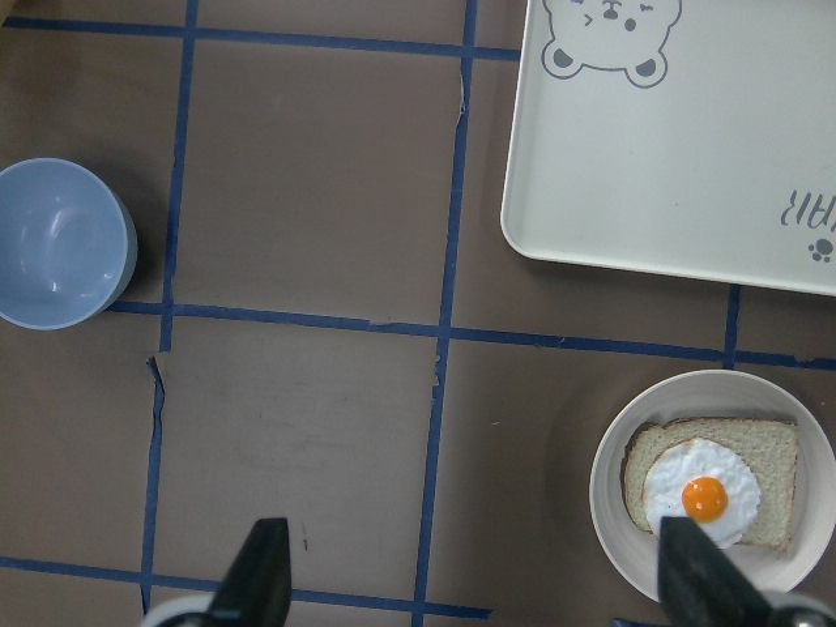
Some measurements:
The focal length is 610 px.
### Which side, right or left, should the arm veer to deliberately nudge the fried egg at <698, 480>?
right

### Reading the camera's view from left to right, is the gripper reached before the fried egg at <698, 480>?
yes

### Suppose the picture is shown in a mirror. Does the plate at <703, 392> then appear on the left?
yes

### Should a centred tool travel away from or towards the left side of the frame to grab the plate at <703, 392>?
away from

